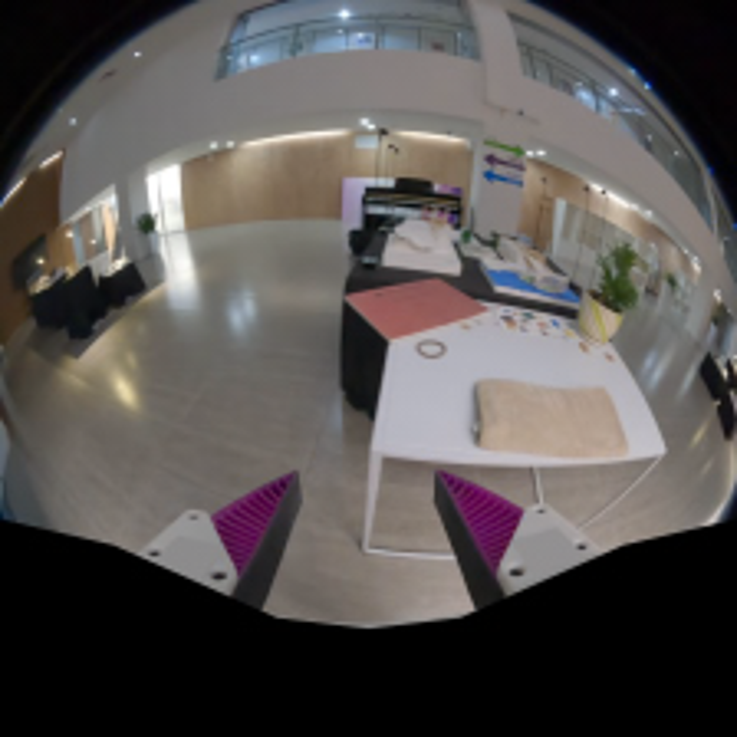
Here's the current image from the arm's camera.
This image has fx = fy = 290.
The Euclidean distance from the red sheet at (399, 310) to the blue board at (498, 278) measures 0.583 meters.
